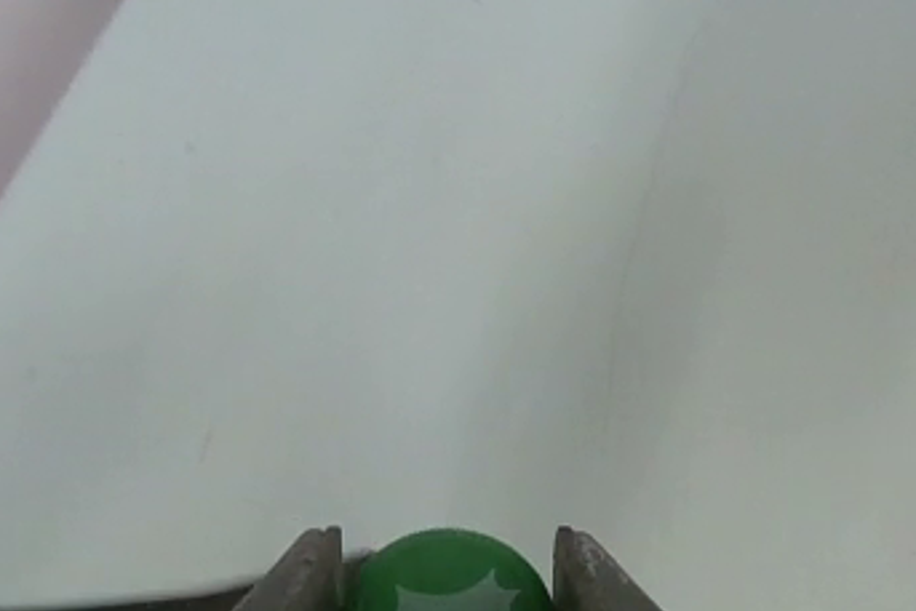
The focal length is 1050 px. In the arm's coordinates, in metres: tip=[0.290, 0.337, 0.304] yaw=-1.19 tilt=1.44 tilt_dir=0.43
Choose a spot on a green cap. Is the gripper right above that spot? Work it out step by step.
Green cap: pixel (449, 609)
Where the gripper would land: (449, 559)
Gap right in the picture: about 0.006 m
Gap up in the picture: about -0.013 m
Picture right, in the arm's axes = (cos(yaw), sin(yaw)) = (cos(-1.19), sin(-1.19)) = (0.372, -0.928)
Picture up, in the arm's axes = (-sin(yaw), cos(yaw)) = (0.928, 0.372)
Move = gap right * picture right + gap up * picture up = 0.006 * (0.372, -0.928) + (-0.013) * (0.928, 0.372) = (-0.010, -0.010) m
Goal = tip + move = (0.290, 0.337) + (-0.010, -0.010) = (0.280, 0.327) m
Length of the move = sqrt((-0.010)^2 + (-0.010)^2) = 0.014 m
Lined up (within 0.02 m)? 0.014 < 0.02, so yes
